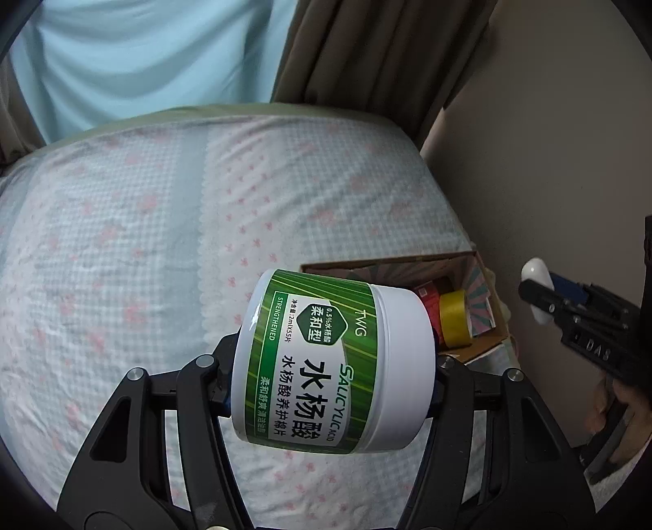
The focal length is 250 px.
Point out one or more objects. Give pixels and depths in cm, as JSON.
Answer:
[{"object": "green label", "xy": [332, 361], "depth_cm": 6.6}, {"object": "box", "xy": [465, 265], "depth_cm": 41.1}, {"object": "yellow tape roll", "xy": [454, 312], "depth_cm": 34.2}]

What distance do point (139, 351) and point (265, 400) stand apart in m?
0.353

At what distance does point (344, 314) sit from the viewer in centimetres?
7.7

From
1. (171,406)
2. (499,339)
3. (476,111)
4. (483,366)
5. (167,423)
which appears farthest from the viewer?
(476,111)

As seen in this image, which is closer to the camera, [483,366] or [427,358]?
[427,358]

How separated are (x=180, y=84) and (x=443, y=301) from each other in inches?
40.25

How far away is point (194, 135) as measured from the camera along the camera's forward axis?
498mm

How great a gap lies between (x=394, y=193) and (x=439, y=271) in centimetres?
22.1

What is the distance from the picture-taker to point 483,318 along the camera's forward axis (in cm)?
36.5

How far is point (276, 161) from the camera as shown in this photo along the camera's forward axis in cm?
51.6

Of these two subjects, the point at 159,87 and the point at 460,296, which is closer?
the point at 460,296

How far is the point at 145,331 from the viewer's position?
29.1cm

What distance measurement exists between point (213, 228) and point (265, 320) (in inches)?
15.05

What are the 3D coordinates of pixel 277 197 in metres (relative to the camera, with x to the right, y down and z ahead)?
(-0.093, -0.099, 0.466)

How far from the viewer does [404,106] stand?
0.763m

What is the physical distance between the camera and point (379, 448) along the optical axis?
0.217 ft

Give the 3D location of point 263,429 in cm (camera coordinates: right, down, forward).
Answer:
(-1.9, 5.5, 6.1)

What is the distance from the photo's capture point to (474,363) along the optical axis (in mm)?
379
